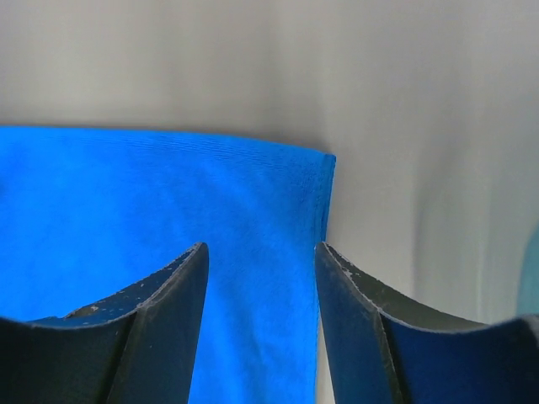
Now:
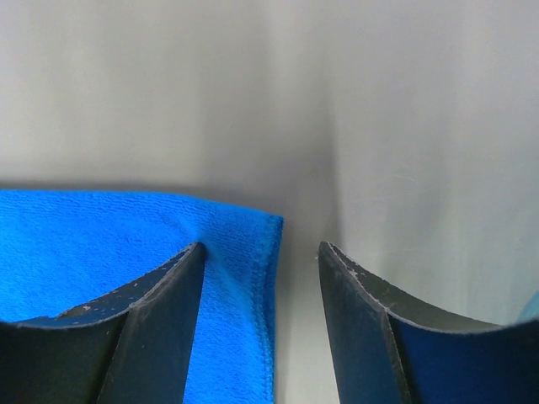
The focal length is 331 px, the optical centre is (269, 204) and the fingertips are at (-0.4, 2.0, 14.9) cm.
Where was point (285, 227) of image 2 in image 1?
[338, 165]
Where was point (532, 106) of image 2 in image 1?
out of view
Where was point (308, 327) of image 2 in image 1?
[359, 239]
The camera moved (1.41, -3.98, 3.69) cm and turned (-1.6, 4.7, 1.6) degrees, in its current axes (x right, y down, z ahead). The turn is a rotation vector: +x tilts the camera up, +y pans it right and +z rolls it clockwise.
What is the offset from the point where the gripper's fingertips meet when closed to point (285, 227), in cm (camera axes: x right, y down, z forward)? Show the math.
Same point in image 1: (338, 165)
Lens distortion: small
Corrected for the turn = (338, 165) rotated by (1.6, -4.7, -1.6) degrees = (309, 155)
Parallax in y = 155 - 227 = -72 px
Pixels from centre = 155 - 204 = -49 px
Depth = (focal length * move down - pixels from centre * move ahead) / parallax = (331 * (-3.98) - (-49) * 3.69) / (-72) = (-1317.38 - (-180.81)) / (-72) = -1136.57 / (-72) = 15.8 cm
Right of the camera = (x - centre x) * depth / focal length = (285 - 269) * 15.8 / 331 = 0.8 cm
Down from the camera = (y - centre y) * depth / focal length = (227 - 204) * 15.8 / 331 = 1.1 cm
Offset = (right, down, depth) - fingertips = (0.8, 1.1, 15.8) - (-0.4, 2.0, 14.9) = (1.2, -0.9, 0.9) cm
Between the fingers? maybe
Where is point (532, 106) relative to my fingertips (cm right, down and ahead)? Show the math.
Same point in image 1: out of view, so can't triangulate
Depth: about 13.5 cm
Right of the camera: about 10.9 cm
Down from the camera: about -4.1 cm
Offset = (right, down, depth) - fingertips = (10.9, -4.1, 13.5) - (-0.4, 2.0, 14.9) = (11.3, -6.1, -1.4) cm
Between the fingers? no
